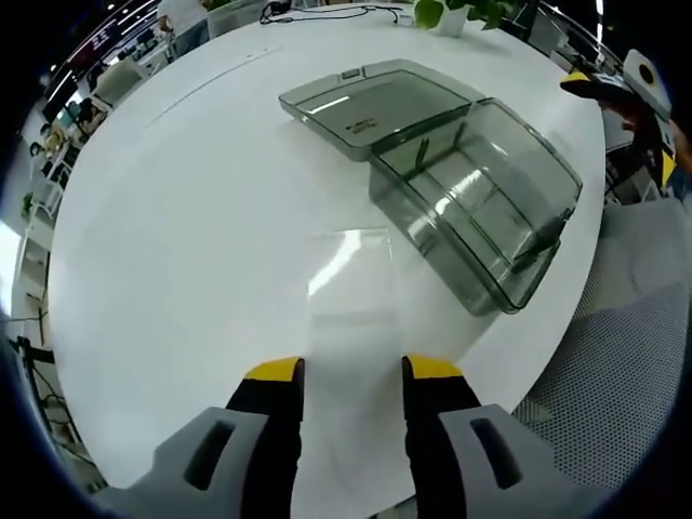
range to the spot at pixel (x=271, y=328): 12.9 cm
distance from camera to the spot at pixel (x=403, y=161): 14.6 cm
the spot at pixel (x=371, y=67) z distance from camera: 18.1 cm
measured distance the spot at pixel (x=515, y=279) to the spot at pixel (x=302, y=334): 14.7 cm
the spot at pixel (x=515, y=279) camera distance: 12.9 cm
